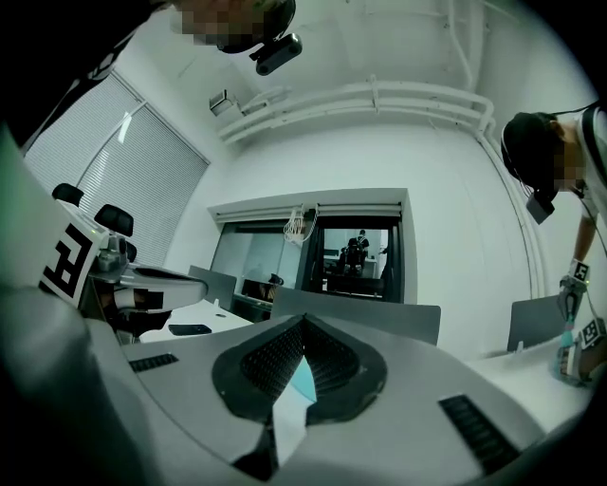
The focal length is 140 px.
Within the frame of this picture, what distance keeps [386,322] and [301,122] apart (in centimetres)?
235.5

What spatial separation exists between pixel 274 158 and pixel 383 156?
3.839ft

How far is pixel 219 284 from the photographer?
0.978m

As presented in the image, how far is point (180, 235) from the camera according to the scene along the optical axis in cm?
135.7

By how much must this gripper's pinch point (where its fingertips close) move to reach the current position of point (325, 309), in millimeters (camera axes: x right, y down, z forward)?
(103, 252, 528)

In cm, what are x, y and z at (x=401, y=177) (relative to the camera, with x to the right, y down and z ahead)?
(72.6, -51.0, 90.4)

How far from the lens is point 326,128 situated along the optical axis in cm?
144.2

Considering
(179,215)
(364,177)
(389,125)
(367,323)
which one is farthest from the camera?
(179,215)

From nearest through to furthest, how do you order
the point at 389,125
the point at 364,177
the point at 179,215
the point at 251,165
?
1. the point at 364,177
2. the point at 389,125
3. the point at 179,215
4. the point at 251,165

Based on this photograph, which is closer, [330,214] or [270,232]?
[330,214]

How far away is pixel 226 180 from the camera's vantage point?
173.7 cm

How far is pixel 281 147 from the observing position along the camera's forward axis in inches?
61.81

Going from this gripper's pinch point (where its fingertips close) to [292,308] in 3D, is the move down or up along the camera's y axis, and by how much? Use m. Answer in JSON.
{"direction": "down", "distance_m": 0.274}

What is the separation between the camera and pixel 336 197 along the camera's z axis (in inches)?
44.73

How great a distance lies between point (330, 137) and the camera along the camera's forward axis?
1.346 meters

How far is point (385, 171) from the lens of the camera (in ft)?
3.176

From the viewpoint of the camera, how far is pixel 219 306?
0.918 metres

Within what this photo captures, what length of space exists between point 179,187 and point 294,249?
5.071 feet

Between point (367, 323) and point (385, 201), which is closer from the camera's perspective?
point (367, 323)

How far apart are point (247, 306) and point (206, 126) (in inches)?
96.76

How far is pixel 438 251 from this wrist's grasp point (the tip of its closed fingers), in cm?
96.4

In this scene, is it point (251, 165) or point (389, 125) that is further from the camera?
point (251, 165)

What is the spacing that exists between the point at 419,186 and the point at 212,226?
229.6 centimetres

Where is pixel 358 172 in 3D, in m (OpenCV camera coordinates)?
(0.425, -0.584, 1.047)

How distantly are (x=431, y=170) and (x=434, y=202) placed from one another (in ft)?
1.080

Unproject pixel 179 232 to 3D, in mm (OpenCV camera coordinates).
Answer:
(-1449, -146, 1344)

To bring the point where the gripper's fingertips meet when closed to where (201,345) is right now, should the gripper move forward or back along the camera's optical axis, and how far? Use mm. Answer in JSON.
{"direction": "back", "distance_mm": 55}
